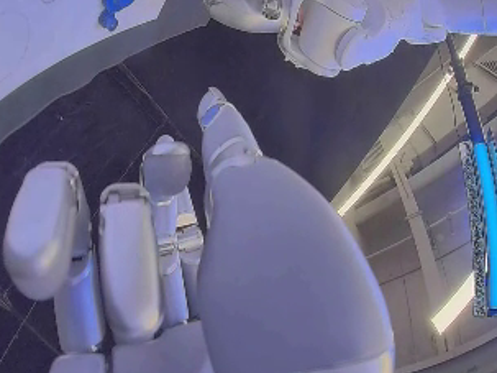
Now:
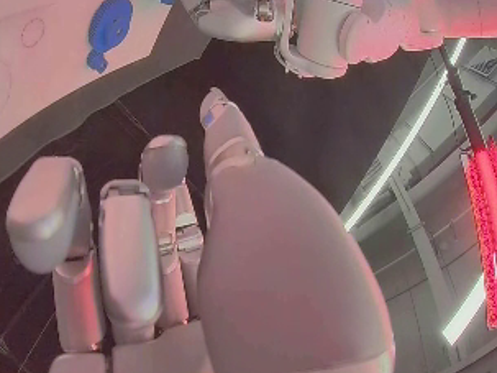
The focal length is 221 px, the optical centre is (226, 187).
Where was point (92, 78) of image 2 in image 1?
[103, 36]
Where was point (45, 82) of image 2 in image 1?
[59, 37]
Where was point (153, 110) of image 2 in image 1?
[158, 76]
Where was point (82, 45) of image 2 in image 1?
[96, 4]
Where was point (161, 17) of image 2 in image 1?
out of view
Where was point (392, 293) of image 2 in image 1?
[386, 277]
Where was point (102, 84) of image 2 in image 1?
[112, 43]
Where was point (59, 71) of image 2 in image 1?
[73, 27]
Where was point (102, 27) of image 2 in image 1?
out of view
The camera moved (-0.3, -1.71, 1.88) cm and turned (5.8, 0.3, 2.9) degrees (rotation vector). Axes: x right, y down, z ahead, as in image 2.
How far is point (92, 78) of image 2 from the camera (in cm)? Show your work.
In image 1: (103, 36)
Lens distortion: too large to triangulate
Depth by eye ≈ 26.1 cm
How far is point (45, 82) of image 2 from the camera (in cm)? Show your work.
In image 1: (59, 37)
Lens distortion: too large to triangulate
Depth by eye ≈ 17.7 cm
